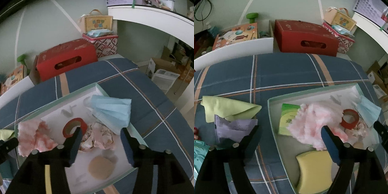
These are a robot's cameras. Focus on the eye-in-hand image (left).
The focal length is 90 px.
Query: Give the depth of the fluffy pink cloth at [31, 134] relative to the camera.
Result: About 13.1 cm
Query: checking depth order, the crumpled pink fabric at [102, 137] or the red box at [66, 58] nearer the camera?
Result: The crumpled pink fabric
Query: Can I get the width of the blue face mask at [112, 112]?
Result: About 6.4 cm
